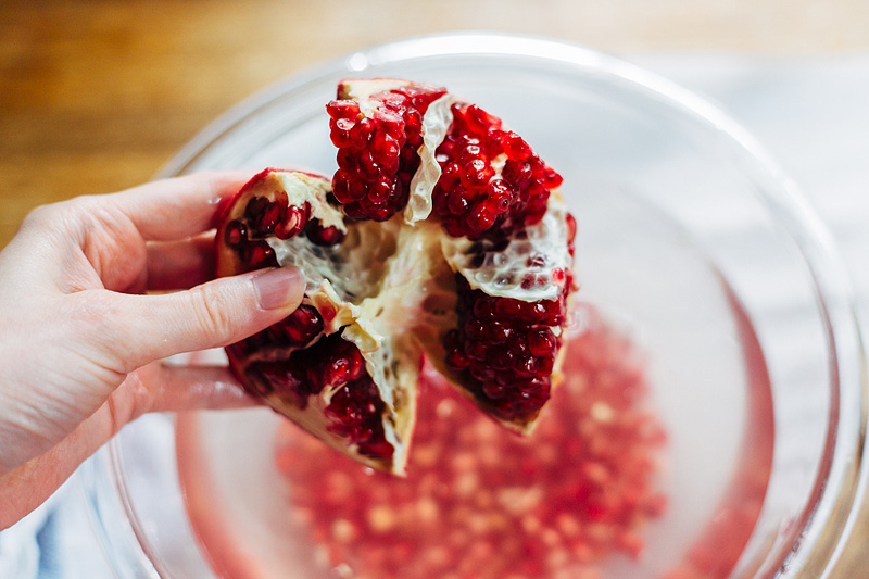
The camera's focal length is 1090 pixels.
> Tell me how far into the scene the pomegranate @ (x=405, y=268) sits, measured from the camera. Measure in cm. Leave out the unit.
28.9
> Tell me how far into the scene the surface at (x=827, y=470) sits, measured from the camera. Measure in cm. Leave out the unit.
31.3
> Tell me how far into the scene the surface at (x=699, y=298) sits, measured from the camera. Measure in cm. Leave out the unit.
37.1
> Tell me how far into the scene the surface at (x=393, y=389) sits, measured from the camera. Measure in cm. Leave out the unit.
30.0
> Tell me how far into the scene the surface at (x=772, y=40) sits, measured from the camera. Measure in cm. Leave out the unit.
40.4
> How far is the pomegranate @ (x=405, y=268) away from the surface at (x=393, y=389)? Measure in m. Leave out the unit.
0.035
